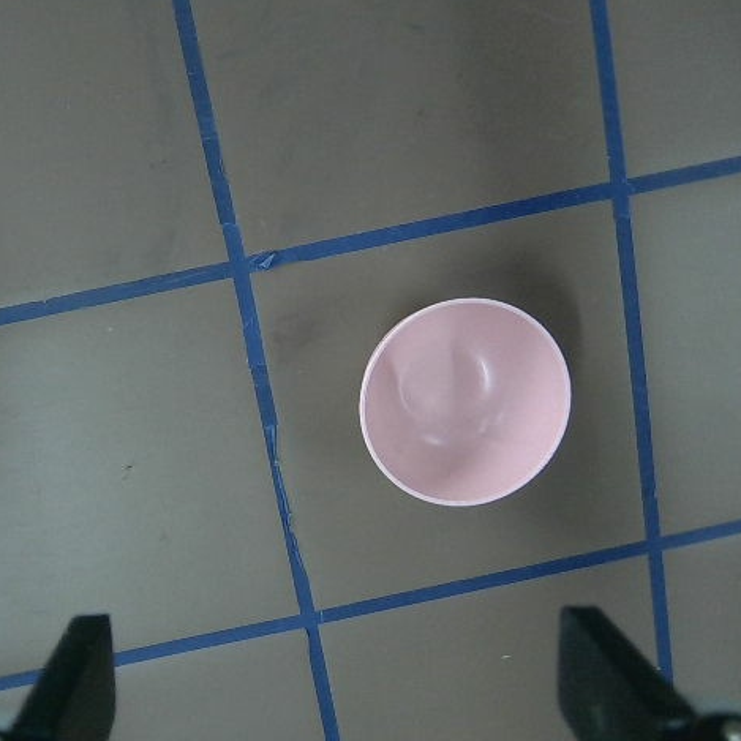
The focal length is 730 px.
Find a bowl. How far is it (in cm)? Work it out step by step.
Position in the image: (465, 408)
Endpoints: (464, 299), (464, 504)
Apparent size = 504 − 299 = 205 px
Real size ≈ 11.8 cm
Distance from the camera = focal length × real size / apparent size = 730 × 11.8 / 205 = 42.0 cm
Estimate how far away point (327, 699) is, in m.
0.500
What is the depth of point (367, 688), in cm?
50.0
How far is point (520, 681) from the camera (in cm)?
50.5
